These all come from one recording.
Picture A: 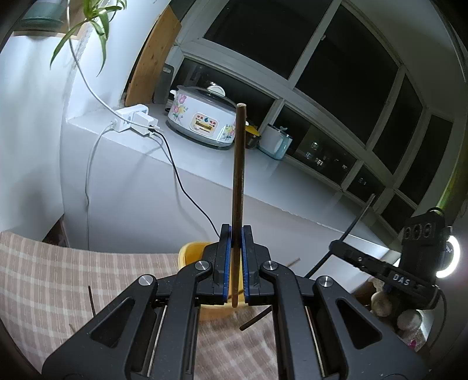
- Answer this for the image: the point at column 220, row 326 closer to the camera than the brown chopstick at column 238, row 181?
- nope
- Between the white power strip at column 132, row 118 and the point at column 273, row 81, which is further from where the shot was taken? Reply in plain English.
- It would be the point at column 273, row 81.
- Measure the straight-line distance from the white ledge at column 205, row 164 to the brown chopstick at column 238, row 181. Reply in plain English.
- I get 0.360 m.
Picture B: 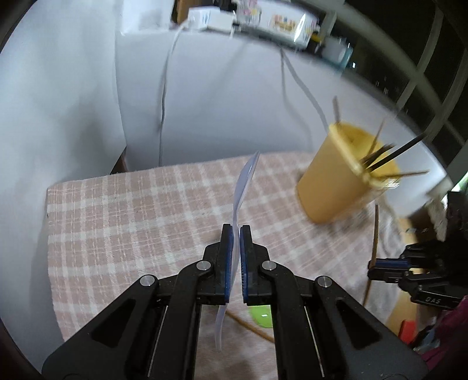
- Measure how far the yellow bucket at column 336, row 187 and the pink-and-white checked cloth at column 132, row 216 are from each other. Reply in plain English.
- 0.270 m
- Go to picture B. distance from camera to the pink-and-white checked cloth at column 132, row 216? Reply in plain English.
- The depth is 0.203 m.
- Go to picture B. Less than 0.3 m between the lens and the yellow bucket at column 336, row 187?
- yep
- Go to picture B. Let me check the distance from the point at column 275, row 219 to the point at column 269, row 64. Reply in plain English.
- 0.281 m or so.
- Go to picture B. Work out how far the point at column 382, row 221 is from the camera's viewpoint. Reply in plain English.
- Around 0.296 m.
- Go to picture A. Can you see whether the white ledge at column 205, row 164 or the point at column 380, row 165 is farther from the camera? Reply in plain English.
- I'd go with the point at column 380, row 165.
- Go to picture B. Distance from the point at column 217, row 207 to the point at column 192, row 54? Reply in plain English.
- Looks like 0.283 m.
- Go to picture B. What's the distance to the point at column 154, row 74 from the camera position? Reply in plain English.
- It's roughly 0.296 m from the lens.
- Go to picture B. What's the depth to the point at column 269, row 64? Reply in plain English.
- Roughly 0.282 m from the viewpoint.
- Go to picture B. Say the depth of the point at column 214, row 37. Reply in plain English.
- Close to 0.243 m.
